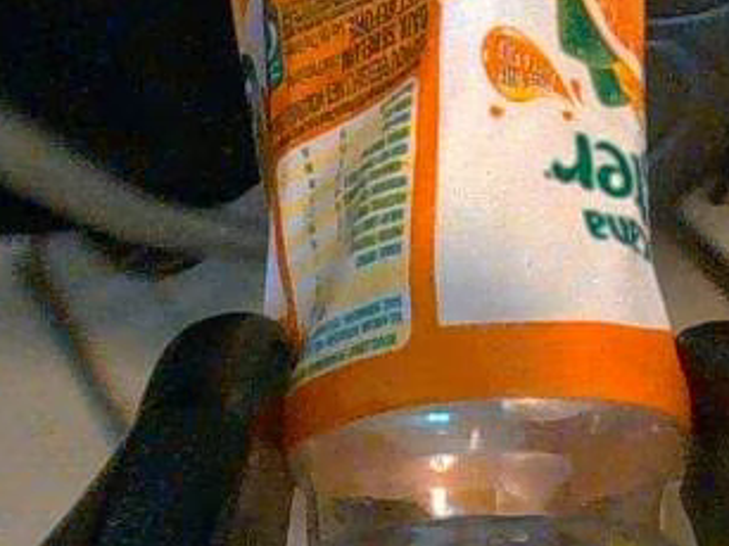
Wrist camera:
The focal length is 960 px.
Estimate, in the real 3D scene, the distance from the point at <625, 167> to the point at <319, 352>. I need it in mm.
34mm

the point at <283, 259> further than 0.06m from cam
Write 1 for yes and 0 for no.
1

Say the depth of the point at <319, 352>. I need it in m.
0.087m

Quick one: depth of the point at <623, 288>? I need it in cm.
8.4cm

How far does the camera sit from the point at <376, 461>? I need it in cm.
8.2cm

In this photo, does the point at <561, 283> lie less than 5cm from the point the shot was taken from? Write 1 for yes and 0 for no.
0

